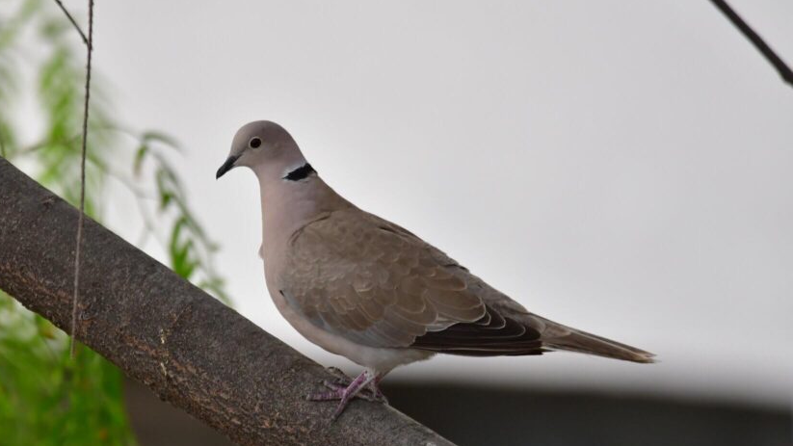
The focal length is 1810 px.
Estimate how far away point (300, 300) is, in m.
1.151
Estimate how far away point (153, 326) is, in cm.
95.8
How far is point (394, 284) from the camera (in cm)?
114.0
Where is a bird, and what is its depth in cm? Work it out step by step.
Location: (380, 281)
Opposite edges: (217, 177), (652, 361)
Size in the image = √((652 - 217)² + (361 - 177)²) = 472 px
True size ≈ 30.0 cm
Depth = focal length · true size / size in the image = 1810 · 30.0 / 472 = 115.0 cm
